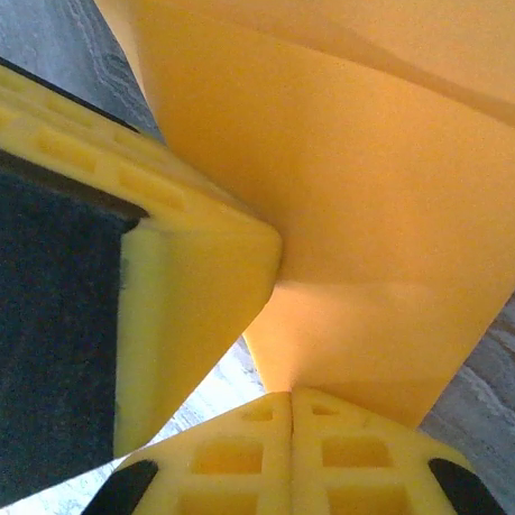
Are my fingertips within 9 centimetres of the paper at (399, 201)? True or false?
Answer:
True
